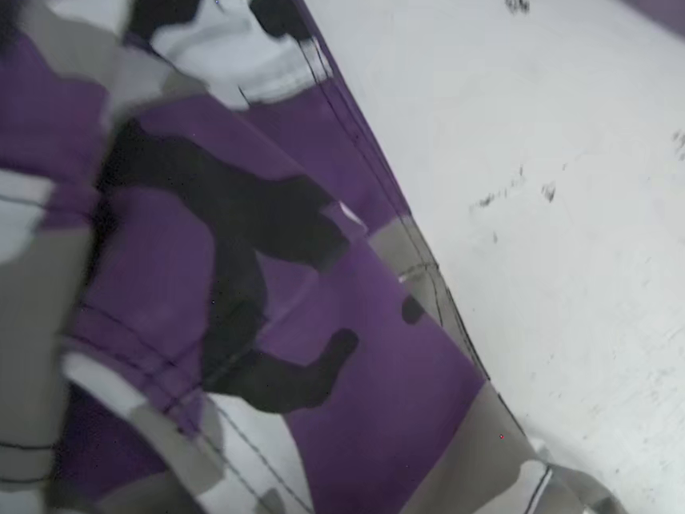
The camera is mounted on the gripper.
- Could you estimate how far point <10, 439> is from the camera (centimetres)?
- approx. 14.4 cm
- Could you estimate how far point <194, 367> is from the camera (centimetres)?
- approx. 13.9 cm
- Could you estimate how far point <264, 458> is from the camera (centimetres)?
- approx. 13.7 cm
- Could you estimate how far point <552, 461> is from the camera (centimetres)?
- approx. 17.9 cm
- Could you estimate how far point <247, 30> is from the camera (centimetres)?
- approx. 25.9 cm
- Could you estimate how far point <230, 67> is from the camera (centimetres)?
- approx. 25.2 cm
